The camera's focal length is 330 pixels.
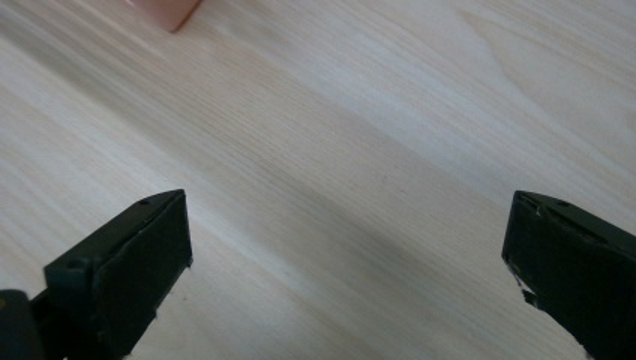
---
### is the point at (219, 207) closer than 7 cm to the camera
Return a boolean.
False

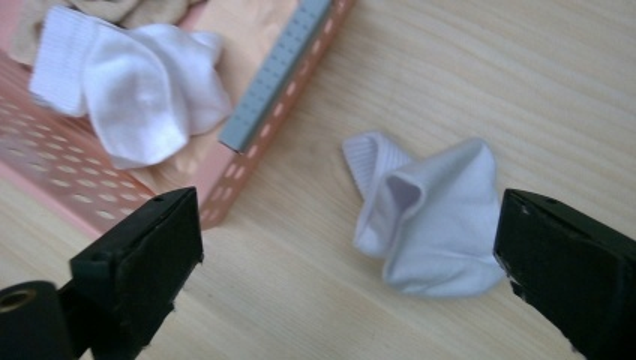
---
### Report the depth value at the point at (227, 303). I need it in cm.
21.5 cm

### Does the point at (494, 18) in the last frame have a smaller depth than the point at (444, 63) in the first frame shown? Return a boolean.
False

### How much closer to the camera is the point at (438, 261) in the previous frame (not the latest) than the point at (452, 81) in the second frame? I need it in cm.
7.0 cm

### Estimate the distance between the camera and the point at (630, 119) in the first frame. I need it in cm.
14.1 cm

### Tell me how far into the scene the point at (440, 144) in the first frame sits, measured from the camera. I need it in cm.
14.5 cm

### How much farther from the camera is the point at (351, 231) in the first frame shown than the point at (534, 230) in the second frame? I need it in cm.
6.7 cm

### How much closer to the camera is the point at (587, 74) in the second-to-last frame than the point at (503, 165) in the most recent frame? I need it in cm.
5.7 cm

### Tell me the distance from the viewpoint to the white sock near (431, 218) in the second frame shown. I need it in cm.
17.7 cm

